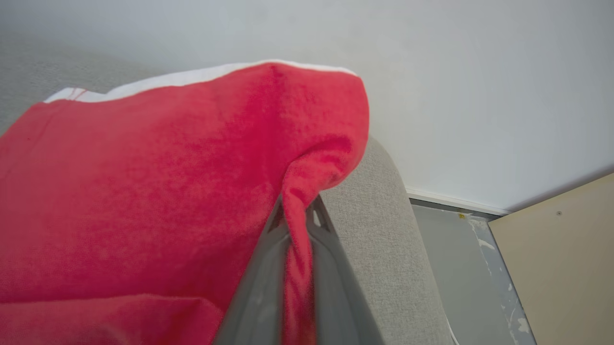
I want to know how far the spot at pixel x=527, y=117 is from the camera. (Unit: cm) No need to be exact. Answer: 41 cm
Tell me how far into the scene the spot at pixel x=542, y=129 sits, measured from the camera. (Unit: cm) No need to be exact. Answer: 43 cm
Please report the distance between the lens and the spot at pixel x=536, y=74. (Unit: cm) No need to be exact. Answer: 34 cm
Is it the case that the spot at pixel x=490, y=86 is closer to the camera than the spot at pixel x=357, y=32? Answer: Nope
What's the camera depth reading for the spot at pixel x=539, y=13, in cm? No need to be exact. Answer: 27 cm
